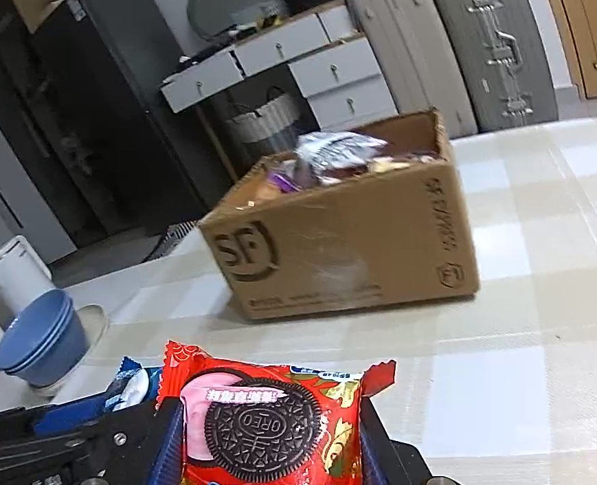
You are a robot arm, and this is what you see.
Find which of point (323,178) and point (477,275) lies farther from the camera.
Point (323,178)
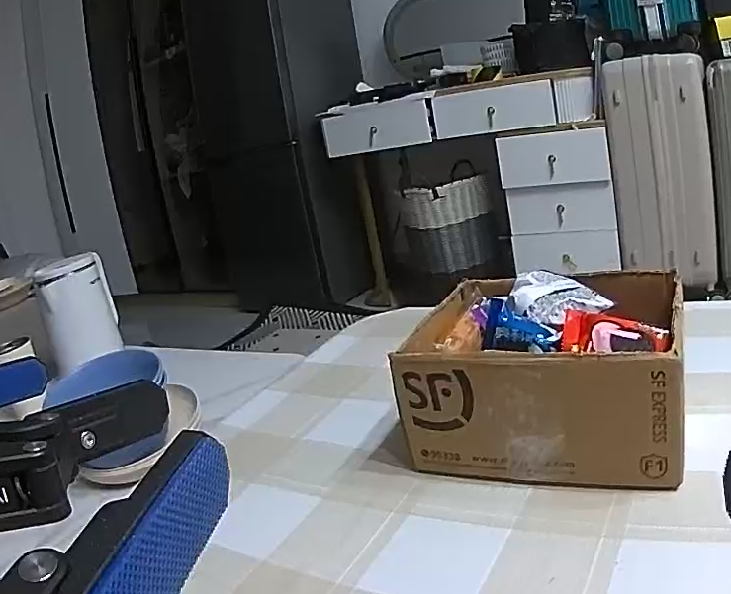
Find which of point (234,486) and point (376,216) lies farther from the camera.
Point (376,216)
